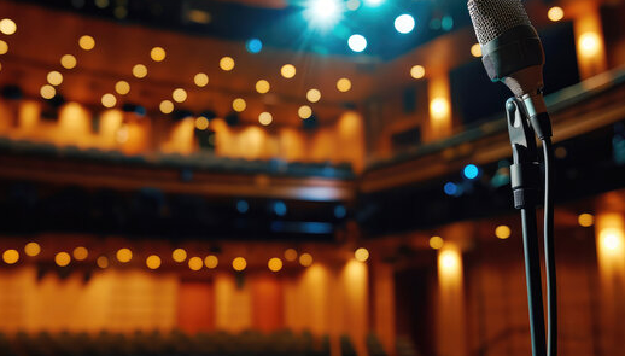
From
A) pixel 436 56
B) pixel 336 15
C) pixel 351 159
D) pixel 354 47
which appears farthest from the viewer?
pixel 351 159

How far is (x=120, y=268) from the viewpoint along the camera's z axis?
576 inches

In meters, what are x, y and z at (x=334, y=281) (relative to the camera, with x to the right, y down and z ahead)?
(0.54, 2.52, 15.25)

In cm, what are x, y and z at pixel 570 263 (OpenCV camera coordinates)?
(461, 153, 1119)

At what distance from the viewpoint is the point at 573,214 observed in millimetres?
9656

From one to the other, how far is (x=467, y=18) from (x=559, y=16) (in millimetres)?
1630

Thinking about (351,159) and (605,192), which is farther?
(351,159)

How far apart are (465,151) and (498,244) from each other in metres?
2.50

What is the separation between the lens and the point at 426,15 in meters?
10.8

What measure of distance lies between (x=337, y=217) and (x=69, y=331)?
618 cm

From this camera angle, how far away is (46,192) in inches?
494

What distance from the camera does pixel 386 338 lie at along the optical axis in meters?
14.2

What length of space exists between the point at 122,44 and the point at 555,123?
819 cm

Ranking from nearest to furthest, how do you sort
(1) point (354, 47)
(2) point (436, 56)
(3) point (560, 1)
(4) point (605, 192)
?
1. (1) point (354, 47)
2. (4) point (605, 192)
3. (3) point (560, 1)
4. (2) point (436, 56)

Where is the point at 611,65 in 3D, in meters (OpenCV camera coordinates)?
(5.06, -1.90, 10.58)

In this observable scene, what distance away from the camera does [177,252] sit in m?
14.2

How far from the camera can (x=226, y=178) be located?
13313 mm

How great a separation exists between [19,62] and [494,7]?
44.3 feet

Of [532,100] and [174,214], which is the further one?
[174,214]

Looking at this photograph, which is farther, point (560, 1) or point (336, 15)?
point (560, 1)

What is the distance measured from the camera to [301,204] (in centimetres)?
1464

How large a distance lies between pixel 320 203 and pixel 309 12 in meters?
5.09

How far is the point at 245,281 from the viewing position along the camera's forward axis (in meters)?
16.0
